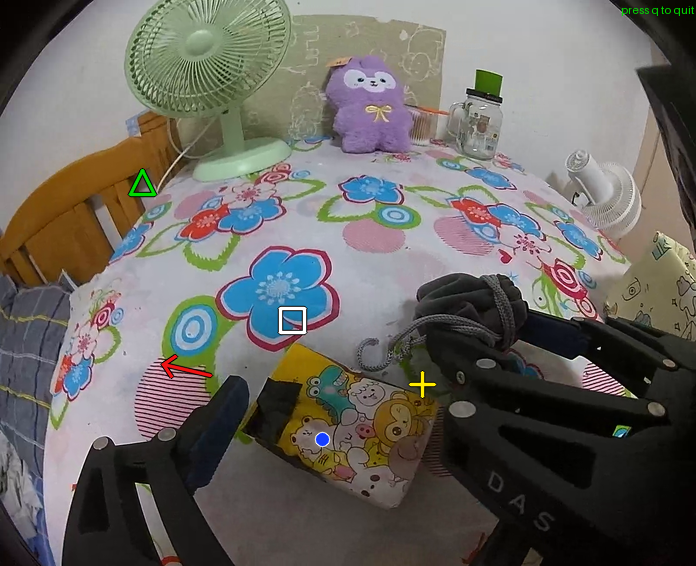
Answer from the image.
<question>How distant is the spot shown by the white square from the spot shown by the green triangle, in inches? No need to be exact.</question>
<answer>Looks like 22 inches.</answer>
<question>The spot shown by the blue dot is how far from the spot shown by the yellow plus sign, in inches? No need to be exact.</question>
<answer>roughly 3 inches</answer>
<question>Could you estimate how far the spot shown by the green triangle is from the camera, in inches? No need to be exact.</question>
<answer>Looks like 16 inches.</answer>
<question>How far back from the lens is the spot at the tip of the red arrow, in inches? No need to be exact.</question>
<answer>That's 5 inches.</answer>
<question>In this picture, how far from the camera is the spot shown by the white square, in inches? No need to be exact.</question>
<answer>It's about 6 inches away.</answer>
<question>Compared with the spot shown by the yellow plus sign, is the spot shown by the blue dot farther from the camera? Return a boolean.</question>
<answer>false</answer>
